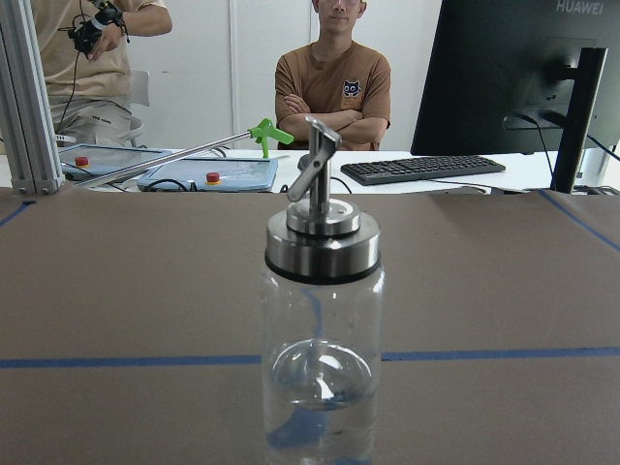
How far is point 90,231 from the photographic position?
0.58 m

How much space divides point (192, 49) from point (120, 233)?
2145 millimetres

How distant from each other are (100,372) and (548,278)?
1.508 ft

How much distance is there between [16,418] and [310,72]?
5.315 feet

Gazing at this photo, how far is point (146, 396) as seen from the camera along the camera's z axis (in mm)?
322

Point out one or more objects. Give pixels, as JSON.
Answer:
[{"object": "little clear liquid", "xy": [320, 387]}]

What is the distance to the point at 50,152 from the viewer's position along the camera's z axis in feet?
2.15

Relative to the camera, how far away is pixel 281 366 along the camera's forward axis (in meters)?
0.20

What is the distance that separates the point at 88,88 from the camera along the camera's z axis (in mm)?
1595

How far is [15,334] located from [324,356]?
1.047ft

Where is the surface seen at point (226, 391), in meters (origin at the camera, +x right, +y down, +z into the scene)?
(-0.062, 0.118, 0.329)

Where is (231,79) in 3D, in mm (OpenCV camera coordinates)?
(-448, -845, 2503)

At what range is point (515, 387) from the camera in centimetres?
34.3

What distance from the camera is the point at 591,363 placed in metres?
0.37

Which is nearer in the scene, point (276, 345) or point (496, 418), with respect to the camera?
point (276, 345)

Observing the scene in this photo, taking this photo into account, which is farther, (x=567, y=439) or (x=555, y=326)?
(x=555, y=326)

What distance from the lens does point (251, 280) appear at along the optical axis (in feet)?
1.56

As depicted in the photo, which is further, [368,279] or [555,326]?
[555,326]
